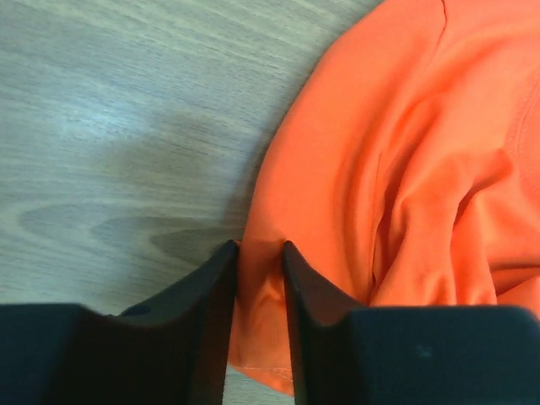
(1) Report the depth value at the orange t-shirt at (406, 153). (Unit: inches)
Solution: 6.7 in.
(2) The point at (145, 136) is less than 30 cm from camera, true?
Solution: Yes.
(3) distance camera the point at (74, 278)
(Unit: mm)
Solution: 137 mm.
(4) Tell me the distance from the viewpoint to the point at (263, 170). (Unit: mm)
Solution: 151 mm.
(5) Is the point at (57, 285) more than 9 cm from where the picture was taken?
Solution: Yes.
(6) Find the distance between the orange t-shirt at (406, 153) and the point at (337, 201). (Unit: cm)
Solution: 4.4 cm.
